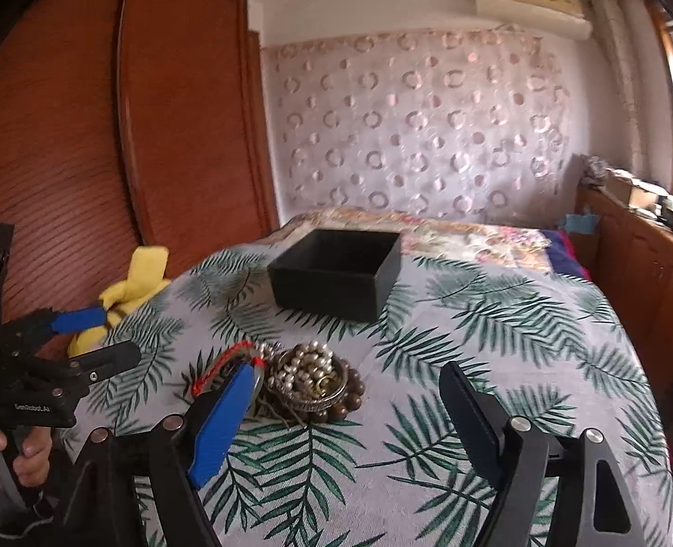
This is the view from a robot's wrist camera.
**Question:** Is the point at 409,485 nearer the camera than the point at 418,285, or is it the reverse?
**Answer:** The point at 409,485.

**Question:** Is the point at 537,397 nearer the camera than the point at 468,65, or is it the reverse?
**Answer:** The point at 537,397.

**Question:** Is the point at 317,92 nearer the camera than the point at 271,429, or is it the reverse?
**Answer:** The point at 271,429.

